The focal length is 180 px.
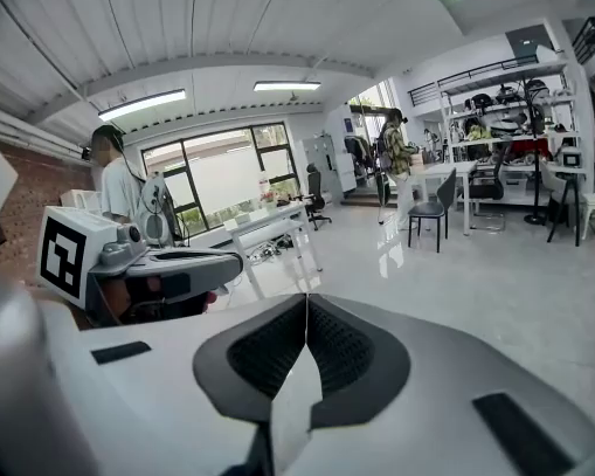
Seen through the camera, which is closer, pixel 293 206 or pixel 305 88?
pixel 293 206

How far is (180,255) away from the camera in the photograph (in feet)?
0.580

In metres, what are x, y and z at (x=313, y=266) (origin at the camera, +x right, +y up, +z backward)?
(0.196, -0.344, -2.137)

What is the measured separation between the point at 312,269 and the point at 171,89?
3275 millimetres

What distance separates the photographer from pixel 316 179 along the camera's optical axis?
3.203 m

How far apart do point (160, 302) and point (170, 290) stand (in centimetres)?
1.3

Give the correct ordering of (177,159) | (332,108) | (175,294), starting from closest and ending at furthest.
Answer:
(175,294) → (177,159) → (332,108)

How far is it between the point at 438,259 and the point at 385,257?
56.2 centimetres

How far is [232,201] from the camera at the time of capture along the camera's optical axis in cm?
402.5

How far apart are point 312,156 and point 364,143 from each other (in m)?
1.980

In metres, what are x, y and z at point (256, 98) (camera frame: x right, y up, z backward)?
(-0.927, 2.907, -2.982)

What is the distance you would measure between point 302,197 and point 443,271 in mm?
2775

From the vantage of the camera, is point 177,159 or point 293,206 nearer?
point 293,206

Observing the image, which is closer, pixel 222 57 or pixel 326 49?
pixel 222 57

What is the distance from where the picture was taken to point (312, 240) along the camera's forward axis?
1.891 m

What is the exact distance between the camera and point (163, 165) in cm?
316.1

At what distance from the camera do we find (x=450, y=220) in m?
1.952

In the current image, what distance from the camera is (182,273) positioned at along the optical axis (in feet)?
0.439

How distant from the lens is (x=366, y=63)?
2.175 meters

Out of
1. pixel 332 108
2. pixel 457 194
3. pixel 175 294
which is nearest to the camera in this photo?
pixel 175 294

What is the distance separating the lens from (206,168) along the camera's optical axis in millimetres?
3606

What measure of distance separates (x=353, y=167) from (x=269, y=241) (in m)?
3.202

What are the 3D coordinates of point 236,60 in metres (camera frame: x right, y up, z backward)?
(-0.825, 2.183, -1.478)
